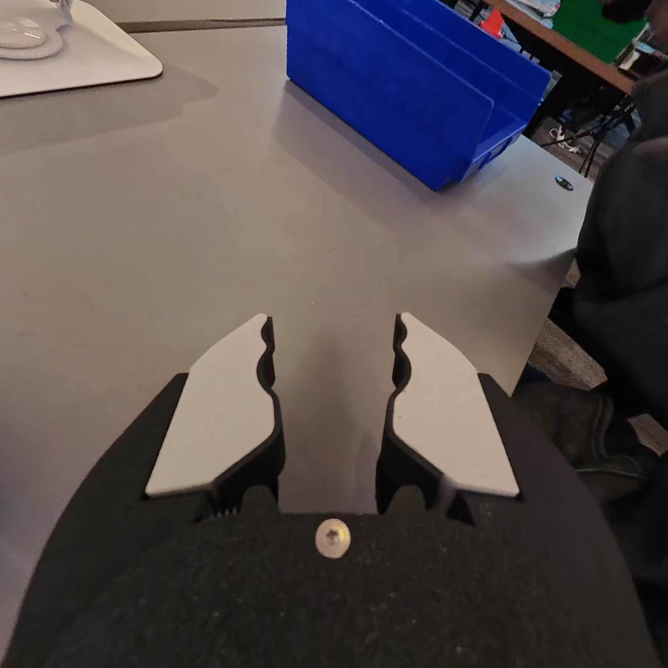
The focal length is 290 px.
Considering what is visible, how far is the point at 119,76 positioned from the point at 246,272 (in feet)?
0.89

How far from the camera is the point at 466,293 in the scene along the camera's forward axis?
0.938ft

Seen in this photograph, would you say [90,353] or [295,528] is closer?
[295,528]

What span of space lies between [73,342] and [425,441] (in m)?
0.21

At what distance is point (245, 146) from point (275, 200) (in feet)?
0.27

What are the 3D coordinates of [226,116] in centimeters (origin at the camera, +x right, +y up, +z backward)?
(-11.8, 24.1, -32.5)

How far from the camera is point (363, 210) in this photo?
307 millimetres

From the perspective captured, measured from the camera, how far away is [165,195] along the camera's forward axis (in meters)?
0.25

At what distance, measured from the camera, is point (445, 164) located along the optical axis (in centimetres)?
33.0

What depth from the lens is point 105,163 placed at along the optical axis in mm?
248

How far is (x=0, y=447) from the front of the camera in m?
0.14

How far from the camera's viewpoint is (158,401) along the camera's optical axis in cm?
8.1

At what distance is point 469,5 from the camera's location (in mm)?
2927

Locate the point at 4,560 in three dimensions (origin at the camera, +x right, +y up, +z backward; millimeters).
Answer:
(-143, -98, -126)

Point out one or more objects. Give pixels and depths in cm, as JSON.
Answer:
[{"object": "grey table", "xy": [178, 234], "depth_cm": 23.2}, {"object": "blue bin", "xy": [395, 85], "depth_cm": 31.2}]

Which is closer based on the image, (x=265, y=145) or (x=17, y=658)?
(x=17, y=658)

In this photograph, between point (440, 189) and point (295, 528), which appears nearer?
point (295, 528)

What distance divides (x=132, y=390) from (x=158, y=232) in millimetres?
127
